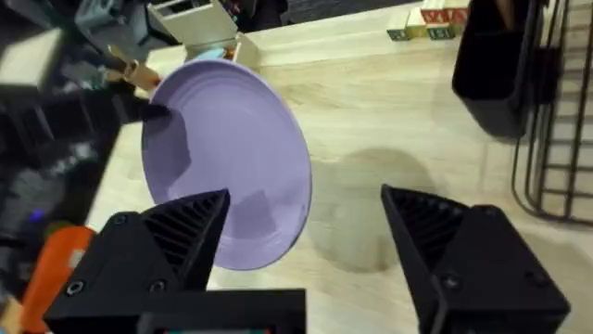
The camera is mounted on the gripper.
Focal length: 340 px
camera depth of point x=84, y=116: 24.5 cm
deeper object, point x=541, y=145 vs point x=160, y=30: point x=160, y=30
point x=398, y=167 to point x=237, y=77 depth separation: 19.4 cm
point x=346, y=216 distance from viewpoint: 47.5 cm
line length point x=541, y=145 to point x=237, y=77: 33.7 cm
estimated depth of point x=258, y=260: 27.7 cm
